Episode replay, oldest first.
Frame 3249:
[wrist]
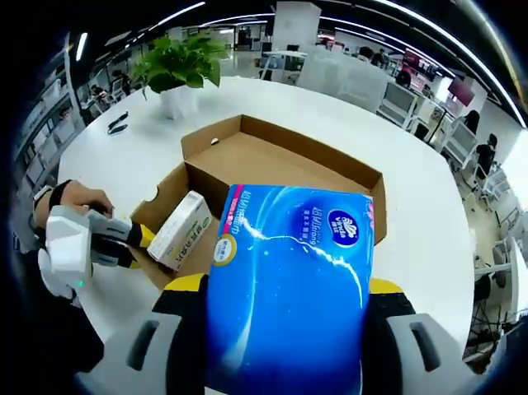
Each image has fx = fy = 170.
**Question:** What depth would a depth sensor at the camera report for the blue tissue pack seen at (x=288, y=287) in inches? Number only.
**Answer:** 2.8

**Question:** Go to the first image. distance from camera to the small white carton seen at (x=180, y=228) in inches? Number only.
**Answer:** 8.3

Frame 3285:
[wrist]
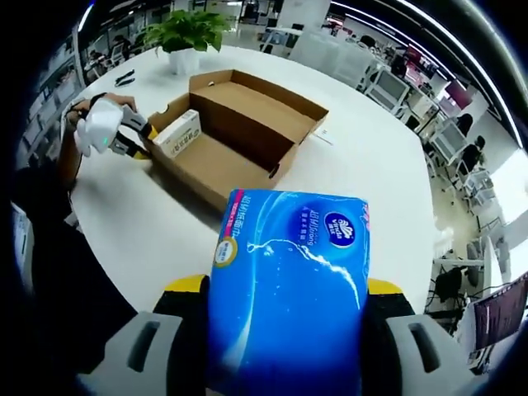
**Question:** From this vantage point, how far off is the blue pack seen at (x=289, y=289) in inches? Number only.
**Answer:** 2.8

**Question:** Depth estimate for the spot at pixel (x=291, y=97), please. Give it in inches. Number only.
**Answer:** 14.7

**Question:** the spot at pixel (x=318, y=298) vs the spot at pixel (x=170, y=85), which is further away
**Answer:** spot at pixel (x=170, y=85)

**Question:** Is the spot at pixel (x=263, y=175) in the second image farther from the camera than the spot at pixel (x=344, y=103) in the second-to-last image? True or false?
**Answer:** False.

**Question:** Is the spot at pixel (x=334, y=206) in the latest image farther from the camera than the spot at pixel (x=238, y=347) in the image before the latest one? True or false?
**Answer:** True.

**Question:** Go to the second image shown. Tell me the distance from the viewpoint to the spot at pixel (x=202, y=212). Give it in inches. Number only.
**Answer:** 11.5

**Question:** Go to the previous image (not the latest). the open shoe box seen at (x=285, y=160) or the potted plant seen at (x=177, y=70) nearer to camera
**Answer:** open shoe box

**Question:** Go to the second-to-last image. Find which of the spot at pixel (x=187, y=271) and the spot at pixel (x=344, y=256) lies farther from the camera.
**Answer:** spot at pixel (x=187, y=271)

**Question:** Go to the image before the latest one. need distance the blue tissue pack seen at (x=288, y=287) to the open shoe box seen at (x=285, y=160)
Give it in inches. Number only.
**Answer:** 9.9

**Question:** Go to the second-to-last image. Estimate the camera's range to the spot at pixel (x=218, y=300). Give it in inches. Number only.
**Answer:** 2.7

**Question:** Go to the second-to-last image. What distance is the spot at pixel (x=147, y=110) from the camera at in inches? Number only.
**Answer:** 23.5

